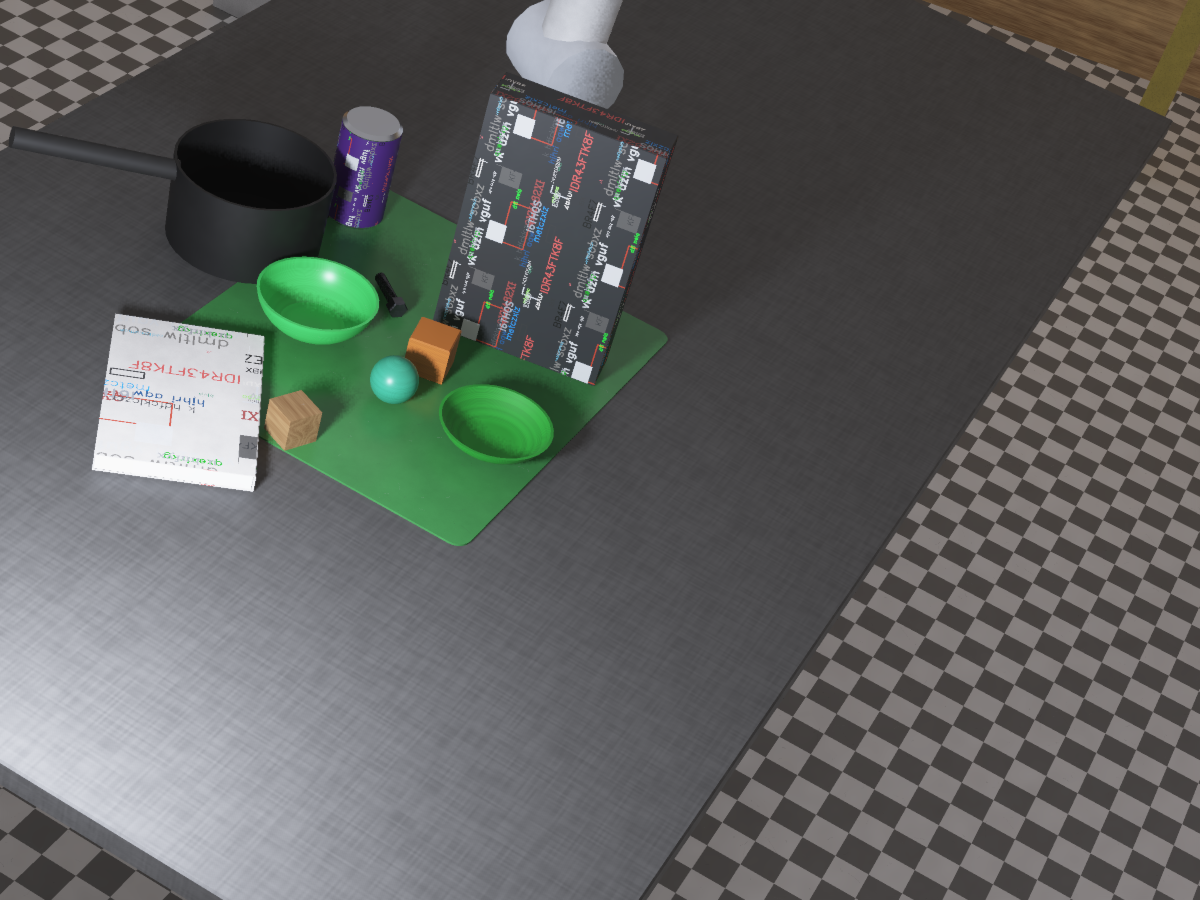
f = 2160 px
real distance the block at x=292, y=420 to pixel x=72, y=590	0.3 metres.
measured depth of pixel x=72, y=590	1.9 metres.
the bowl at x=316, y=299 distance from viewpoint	2.3 metres.
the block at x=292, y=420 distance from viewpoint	2.0 metres.
